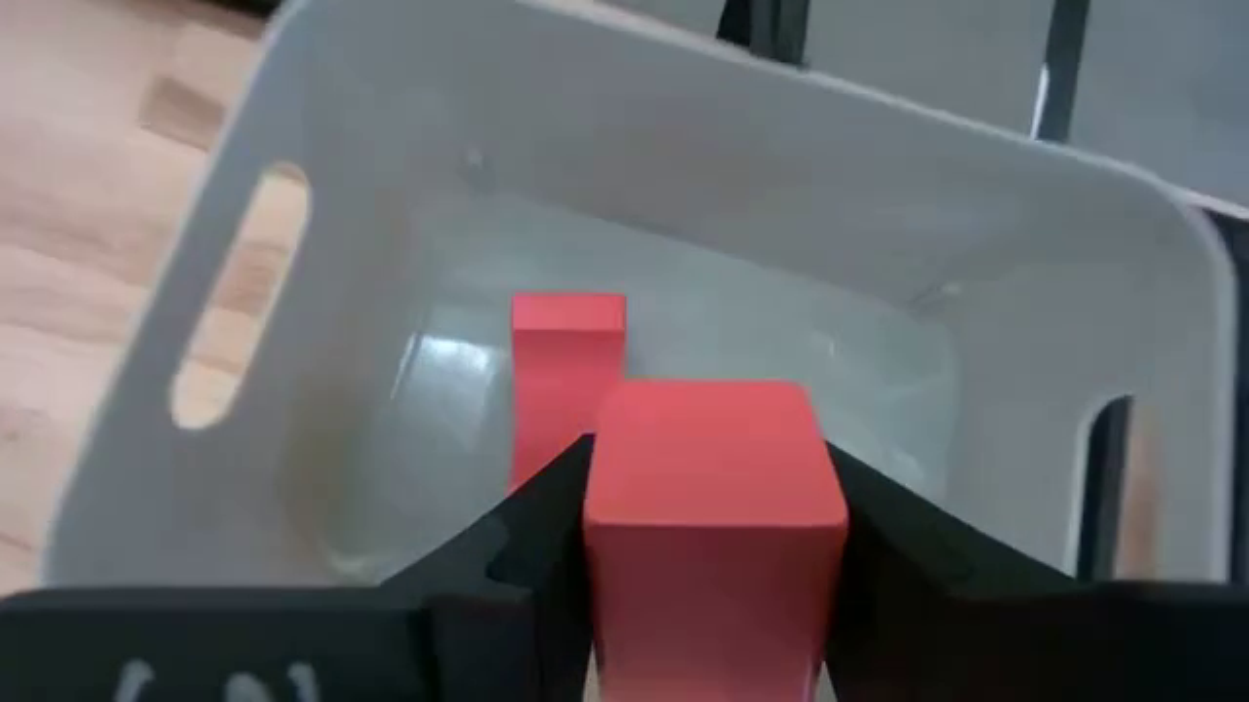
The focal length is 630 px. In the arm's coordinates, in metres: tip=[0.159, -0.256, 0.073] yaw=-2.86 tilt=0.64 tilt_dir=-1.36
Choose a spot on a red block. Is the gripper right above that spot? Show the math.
Red block: pixel (713, 496)
Going straight down, the gripper lands at: (693, 462)
Offset right in the picture ~ -0.002 m
Offset up in the picture ~ -0.008 m
Picture right, in the arm's axes = (cos(yaw), sin(yaw)) = (cos(-2.86), sin(-2.86)) = (-0.961, -0.278)
Picture up, in the arm's axes = (-sin(yaw), cos(yaw)) = (0.278, -0.961)
Move = offset right * picture right + offset up * picture up = -0.002 * (-0.961, -0.278) + (-0.008) * (0.278, -0.961) = (0.000, 0.008) m
Target = tip + move = (0.159, -0.256) + (0.000, 0.008) = (0.159, -0.248) m
Distance to move = sqrt(0.000**2 + 0.008**2) = 0.008 m
Lined up (within 0.02 m)? 0.008 < 0.02, so yes
